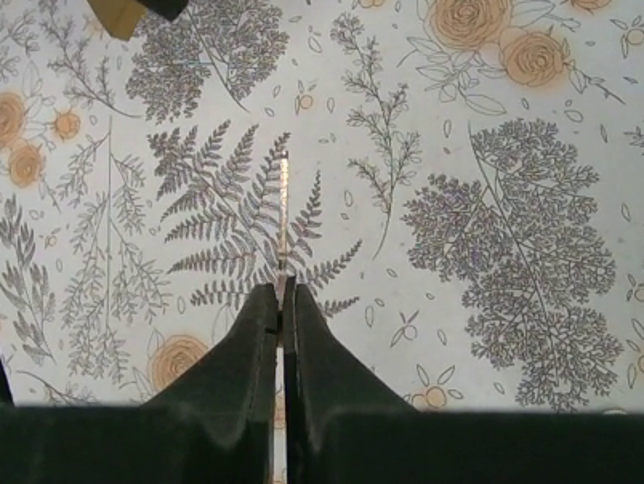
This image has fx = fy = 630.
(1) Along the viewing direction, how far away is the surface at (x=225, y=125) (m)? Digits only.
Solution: 0.349
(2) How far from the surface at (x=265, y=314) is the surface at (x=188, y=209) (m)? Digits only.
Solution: 0.240
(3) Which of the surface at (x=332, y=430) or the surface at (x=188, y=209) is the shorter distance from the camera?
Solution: surface at (x=332, y=430)
